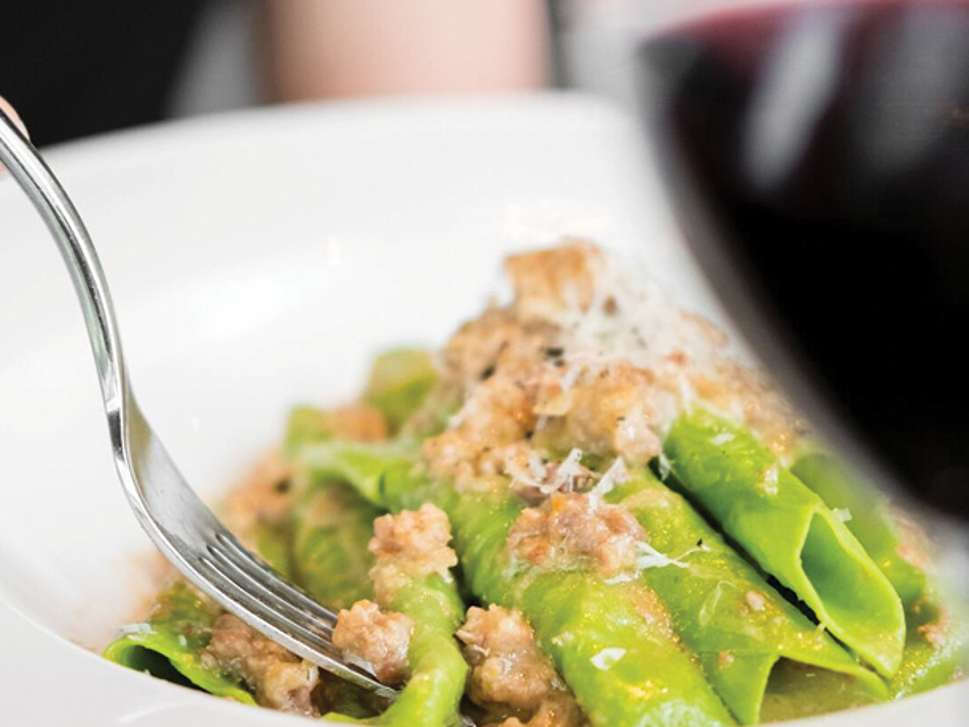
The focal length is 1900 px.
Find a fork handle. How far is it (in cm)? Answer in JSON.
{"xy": [21, 172], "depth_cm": 32.4}
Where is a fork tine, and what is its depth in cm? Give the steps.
Location: (285, 627)
Edges: (198, 568), (393, 695)
Size in pixels = √((393 − 198)² + (695 − 568)²) = 233 px
True size ≈ 4.1 cm
Distance from the camera = focal length × true size / size in pixels = 1900 × 4.1 / 233 = 33.4 cm
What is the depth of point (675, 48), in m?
0.249
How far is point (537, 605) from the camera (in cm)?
33.8
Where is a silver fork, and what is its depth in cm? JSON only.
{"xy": [123, 411], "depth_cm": 34.0}
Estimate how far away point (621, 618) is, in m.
0.328
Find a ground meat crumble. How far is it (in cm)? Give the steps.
Location: (578, 535)
Edges: (511, 528), (645, 540)
Size in pixels = √((645 − 511)² + (540 − 528)²) = 135 px
True size ≈ 2.4 cm
Distance from the camera = focal length × true size / size in pixels = 1900 × 2.4 / 135 = 33.8 cm
